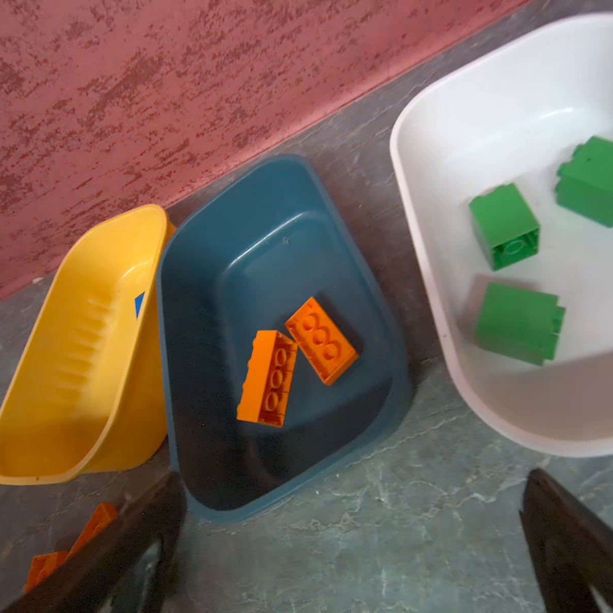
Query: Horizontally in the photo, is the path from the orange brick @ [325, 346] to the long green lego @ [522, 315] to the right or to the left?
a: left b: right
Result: b: right
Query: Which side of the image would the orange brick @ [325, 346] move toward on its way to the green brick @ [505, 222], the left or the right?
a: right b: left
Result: a: right
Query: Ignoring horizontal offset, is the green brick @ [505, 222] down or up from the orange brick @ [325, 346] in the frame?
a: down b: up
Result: b: up
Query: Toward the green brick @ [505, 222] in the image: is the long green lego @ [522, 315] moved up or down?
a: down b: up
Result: b: up
